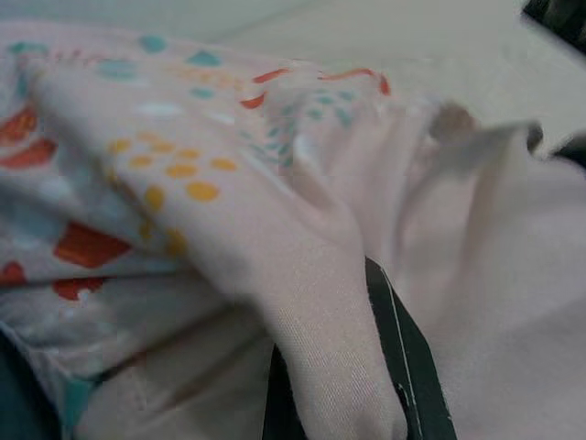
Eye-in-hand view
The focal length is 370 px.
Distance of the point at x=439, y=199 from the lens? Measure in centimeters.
Roughly 12.2 centimeters.
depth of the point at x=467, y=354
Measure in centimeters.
8.2 centimeters.
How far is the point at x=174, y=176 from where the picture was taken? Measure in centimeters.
Roughly 7.5 centimeters from the viewpoint.
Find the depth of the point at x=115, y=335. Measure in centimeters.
About 10.5 centimeters from the camera.
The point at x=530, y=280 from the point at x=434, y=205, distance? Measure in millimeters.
I'd say 35 millimeters.
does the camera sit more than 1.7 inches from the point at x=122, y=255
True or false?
True
